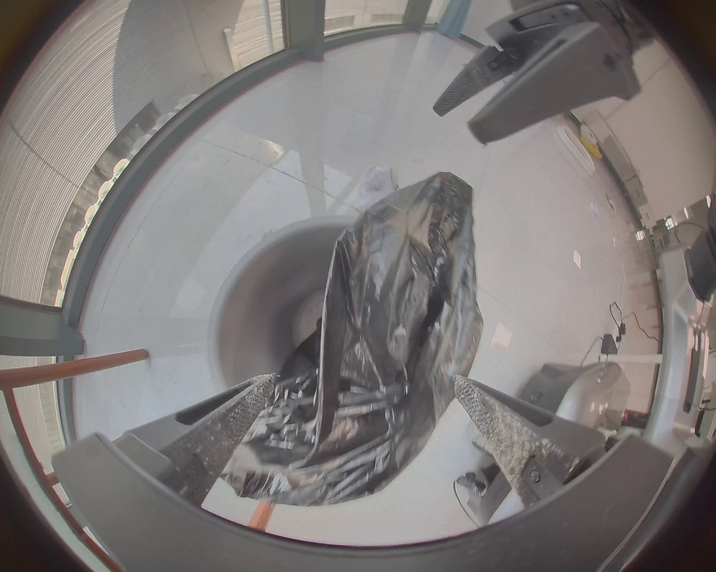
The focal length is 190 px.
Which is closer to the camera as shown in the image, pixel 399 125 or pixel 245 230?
pixel 245 230

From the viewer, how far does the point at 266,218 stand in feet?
1.398

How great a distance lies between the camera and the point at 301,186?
1.488ft

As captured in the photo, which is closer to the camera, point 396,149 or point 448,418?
point 448,418

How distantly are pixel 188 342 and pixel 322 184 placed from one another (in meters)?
0.502

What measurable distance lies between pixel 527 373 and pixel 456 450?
0.292m

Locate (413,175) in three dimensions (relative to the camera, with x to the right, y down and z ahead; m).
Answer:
(0.160, -0.318, 0.500)

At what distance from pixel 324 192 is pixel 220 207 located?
278mm

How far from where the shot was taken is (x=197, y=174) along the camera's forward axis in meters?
0.431

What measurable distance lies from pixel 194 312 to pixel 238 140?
54.2 centimetres

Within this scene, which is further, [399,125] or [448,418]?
[399,125]

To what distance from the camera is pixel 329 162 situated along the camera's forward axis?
1.571ft

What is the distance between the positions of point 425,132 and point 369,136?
213mm

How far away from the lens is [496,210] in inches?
20.29

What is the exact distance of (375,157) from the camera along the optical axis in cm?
49.8

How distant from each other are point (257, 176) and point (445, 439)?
0.828 m

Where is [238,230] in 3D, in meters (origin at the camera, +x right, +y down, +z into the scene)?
(-0.284, -0.136, 0.412)

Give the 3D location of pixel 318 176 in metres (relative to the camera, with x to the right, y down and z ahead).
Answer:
(-0.103, -0.292, 0.466)

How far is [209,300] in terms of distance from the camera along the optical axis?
0.373 m

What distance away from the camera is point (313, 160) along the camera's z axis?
1.561 ft

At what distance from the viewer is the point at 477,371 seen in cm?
40.9
